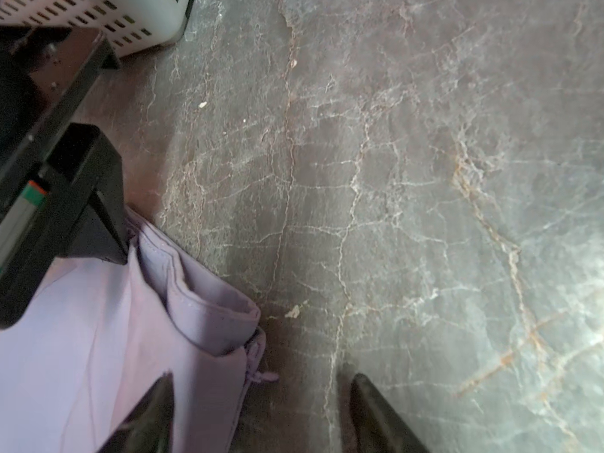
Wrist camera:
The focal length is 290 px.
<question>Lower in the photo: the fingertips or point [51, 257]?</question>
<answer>the fingertips</answer>
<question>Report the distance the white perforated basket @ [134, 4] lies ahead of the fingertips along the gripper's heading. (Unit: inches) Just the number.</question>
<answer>6.5</answer>
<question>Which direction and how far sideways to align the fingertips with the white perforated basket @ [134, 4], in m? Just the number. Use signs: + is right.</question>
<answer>-0.079</answer>
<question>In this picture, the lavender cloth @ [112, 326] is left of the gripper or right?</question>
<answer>left</answer>
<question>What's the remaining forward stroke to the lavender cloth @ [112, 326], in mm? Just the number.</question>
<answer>60</answer>
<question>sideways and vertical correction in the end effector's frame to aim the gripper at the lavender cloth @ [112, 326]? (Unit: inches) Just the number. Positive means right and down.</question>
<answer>[-3.2, 1.2]</answer>
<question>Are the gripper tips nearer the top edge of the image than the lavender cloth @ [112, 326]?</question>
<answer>no</answer>
